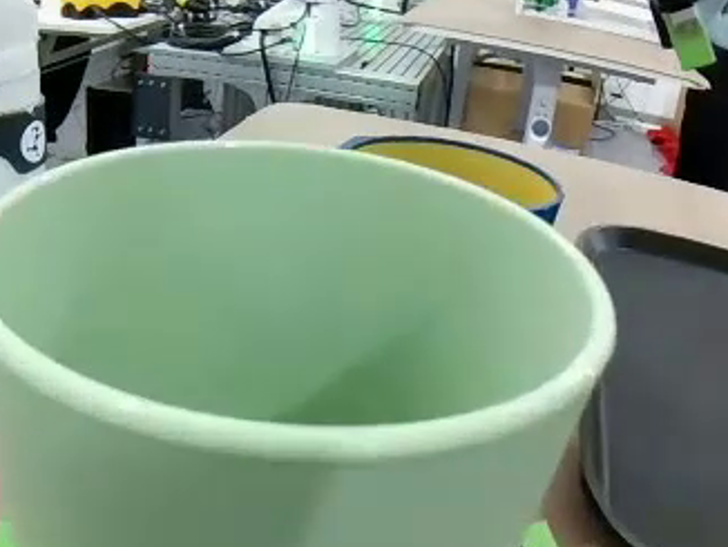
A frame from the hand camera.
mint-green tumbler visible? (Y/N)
Y
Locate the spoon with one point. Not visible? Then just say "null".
null
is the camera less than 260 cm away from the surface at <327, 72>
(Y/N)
Y
